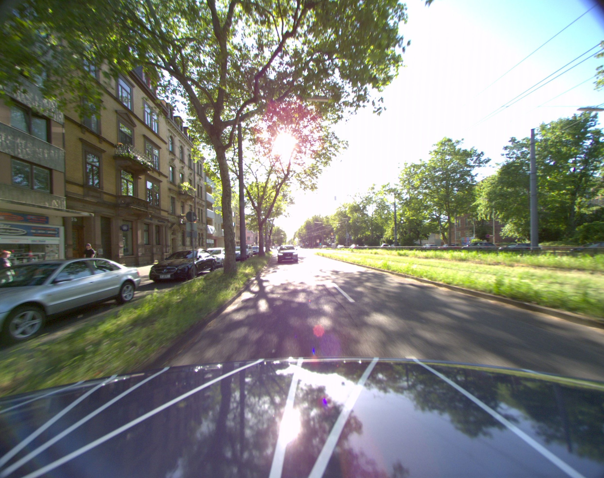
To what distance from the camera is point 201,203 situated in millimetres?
34348

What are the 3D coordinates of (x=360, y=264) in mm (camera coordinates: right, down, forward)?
(3951, 1741, 14911)

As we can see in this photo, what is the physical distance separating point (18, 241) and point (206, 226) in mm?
26230

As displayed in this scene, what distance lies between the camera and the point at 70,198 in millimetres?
13279

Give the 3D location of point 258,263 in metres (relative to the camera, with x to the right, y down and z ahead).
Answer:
(-3.58, 2.04, 18.40)

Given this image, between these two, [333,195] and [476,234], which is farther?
[476,234]

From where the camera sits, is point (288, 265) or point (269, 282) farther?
point (288, 265)

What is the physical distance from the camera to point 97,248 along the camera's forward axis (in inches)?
600

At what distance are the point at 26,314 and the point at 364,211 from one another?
5849 centimetres

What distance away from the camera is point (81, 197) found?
560 inches

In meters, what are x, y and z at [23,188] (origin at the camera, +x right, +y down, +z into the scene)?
(-15.45, -2.80, 12.43)

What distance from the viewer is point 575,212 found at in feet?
137

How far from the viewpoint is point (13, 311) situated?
376cm

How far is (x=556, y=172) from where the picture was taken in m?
21.3

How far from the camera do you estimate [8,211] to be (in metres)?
10.1

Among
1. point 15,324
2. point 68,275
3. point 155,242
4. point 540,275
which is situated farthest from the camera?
point 155,242

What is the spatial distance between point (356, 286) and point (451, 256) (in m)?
11.3

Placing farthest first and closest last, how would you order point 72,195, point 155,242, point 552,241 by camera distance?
point 552,241, point 155,242, point 72,195

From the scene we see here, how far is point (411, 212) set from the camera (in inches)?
1530

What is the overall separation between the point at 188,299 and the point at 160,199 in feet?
71.9

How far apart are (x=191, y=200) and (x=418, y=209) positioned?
3389 centimetres

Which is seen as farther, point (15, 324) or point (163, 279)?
point (163, 279)

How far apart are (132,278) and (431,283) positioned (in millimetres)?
9818
